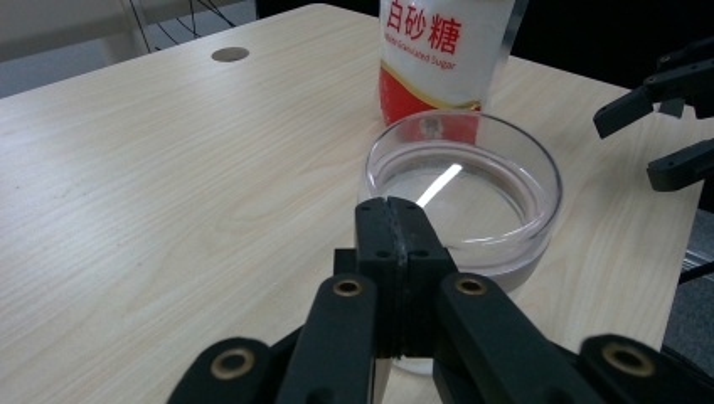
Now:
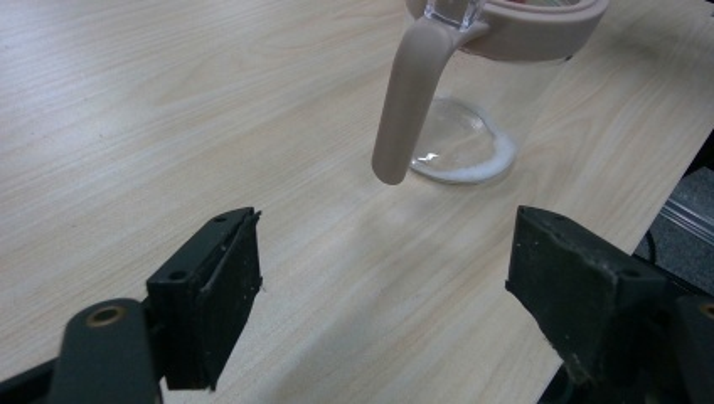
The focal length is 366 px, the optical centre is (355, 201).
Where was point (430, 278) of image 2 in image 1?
out of view
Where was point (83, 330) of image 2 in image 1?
on the gripper
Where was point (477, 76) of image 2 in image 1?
hidden
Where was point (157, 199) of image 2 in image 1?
out of view
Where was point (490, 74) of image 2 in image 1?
hidden
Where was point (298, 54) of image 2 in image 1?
[267, 224]
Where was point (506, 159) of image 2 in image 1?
hidden
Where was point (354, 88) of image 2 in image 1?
[324, 259]
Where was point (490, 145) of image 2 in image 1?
hidden
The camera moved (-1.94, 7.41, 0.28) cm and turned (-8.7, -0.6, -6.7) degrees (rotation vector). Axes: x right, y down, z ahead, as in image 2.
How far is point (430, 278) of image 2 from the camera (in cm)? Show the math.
Same point in image 1: out of view, so can't triangulate
Depth by eye ≈ 16.2 cm
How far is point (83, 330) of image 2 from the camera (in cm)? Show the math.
Same point in image 1: it moves with the camera, so can't triangulate
Depth by eye ≈ 6.1 cm
